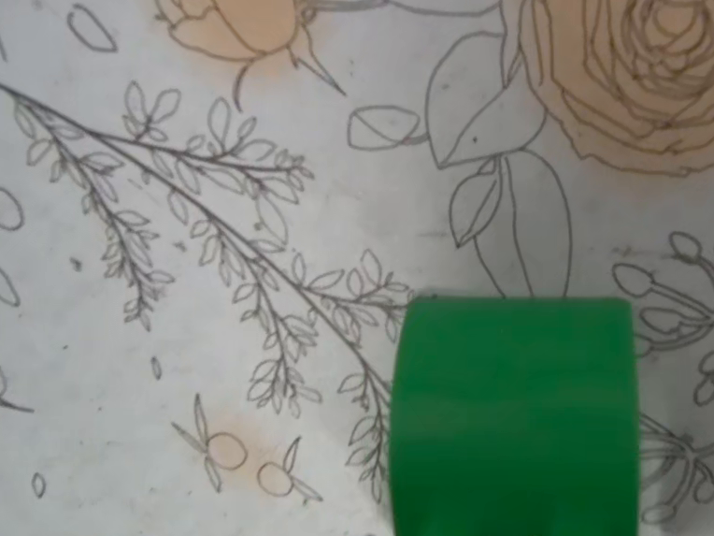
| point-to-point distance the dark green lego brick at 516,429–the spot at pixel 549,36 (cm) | 5 |
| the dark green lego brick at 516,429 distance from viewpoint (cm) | 7 |
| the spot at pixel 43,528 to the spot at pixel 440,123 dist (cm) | 10 |
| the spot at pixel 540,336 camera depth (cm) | 8 |
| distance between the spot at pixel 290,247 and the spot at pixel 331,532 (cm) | 5 |
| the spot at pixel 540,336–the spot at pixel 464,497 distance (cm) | 2 |
